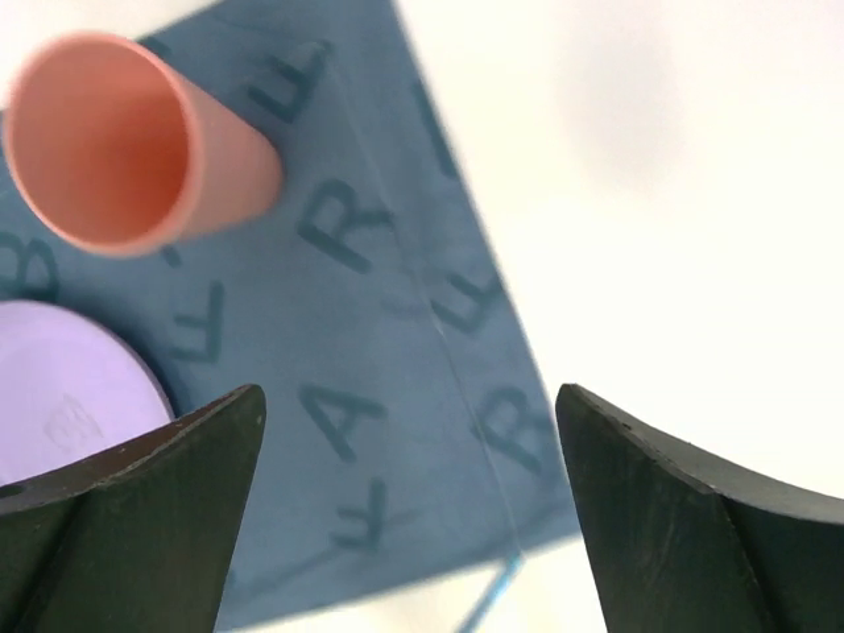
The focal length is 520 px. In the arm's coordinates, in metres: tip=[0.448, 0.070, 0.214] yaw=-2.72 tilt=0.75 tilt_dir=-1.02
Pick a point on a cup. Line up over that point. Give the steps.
Cup: at (127, 158)
Going straight down, the gripper lands at: (446, 312)
Offset right in the picture ~ -0.165 m
Offset up in the picture ~ 0.085 m
Picture right, in the arm's axes = (cos(yaw), sin(yaw)) = (cos(-2.72), sin(-2.72)) = (-0.912, -0.409)
Picture up, in the arm's axes = (-sin(yaw), cos(yaw)) = (0.409, -0.912)
Move = offset right * picture right + offset up * picture up = -0.165 * (-0.912, -0.409) + 0.085 * (0.409, -0.912) = (0.185, -0.010) m
New position = tip + move = (0.448, 0.070) + (0.185, -0.010) = (0.633, 0.060) m
Distance to move = sqrt(0.185**2 + (-0.010)**2) = 0.185 m
Already lined up (within 0.02 m)? 0.185 >= 0.02, so no
